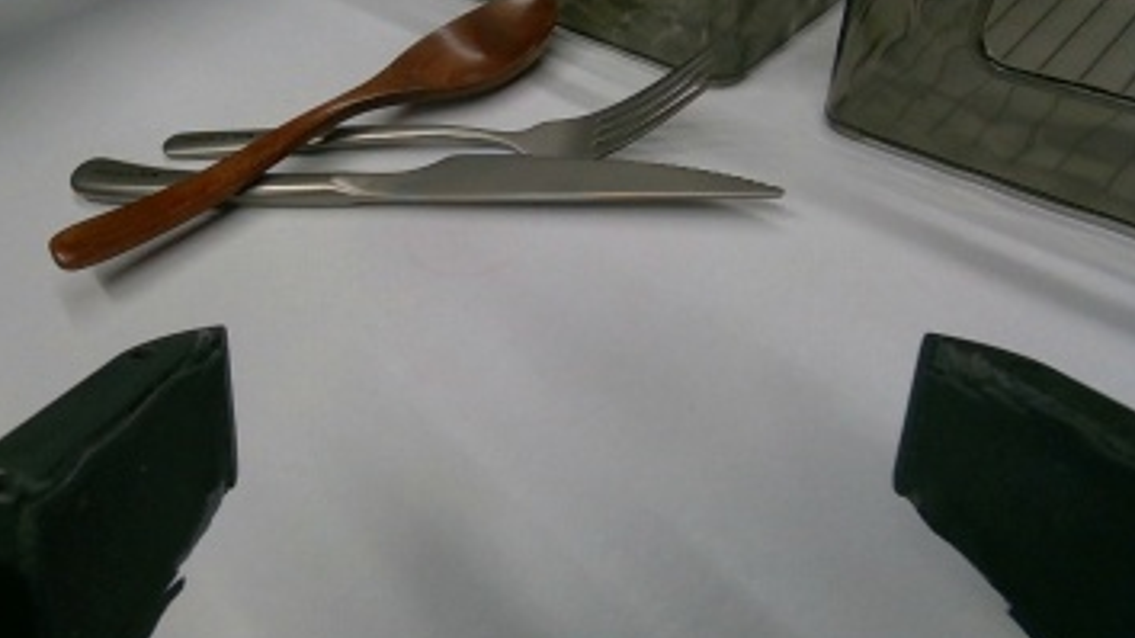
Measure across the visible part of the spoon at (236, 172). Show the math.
Real size ≈ 17.4 cm
Edge pixels: (56, 262), (555, 13)
Apparent size = √((555 - 56)² + (262 - 13)²) = 558 px
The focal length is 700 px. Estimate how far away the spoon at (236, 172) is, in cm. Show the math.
Depth = focal length · real size / apparent size = 700 · 17.4 / 558 = 21.8 cm
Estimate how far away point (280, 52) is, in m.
0.288
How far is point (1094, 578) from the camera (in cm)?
6.3
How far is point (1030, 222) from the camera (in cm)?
16.5
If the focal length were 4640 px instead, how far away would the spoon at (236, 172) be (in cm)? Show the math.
Depth = focal length · real size / apparent size = 4640 · 17.4 / 558 = 144.7 cm
